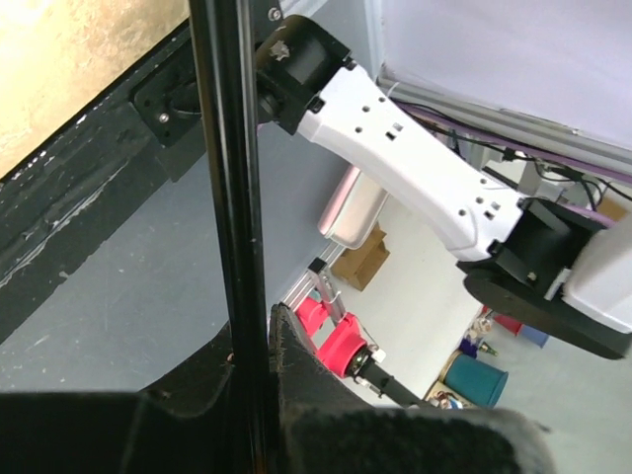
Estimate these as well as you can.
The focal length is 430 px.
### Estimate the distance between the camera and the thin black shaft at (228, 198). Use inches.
Its depth is about 2.6 in.

